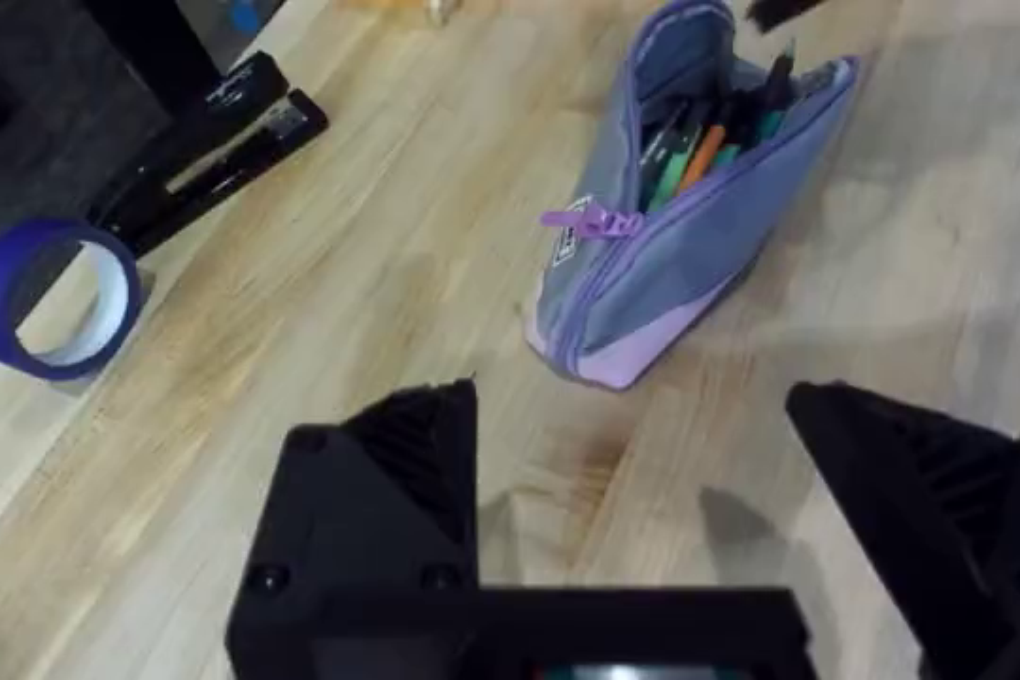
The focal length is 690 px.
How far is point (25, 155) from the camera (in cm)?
179.1
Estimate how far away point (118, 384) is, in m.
0.443
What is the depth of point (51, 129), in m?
1.820
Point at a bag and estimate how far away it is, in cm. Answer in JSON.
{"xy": [711, 210], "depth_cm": 32.8}
